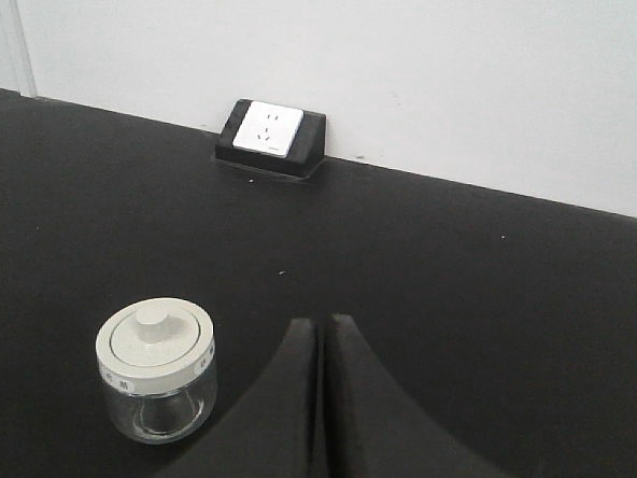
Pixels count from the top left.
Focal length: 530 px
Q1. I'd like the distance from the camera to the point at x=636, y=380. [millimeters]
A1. Roughly 480 mm.

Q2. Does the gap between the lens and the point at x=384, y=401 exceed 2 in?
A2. yes

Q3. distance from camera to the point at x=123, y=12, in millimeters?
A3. Depth: 844 mm.

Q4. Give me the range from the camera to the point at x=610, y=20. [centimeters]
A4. About 61.2 cm.

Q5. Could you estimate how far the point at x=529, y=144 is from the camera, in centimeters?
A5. Roughly 72.2 cm.

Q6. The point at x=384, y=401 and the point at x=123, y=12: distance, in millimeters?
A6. ~915 mm

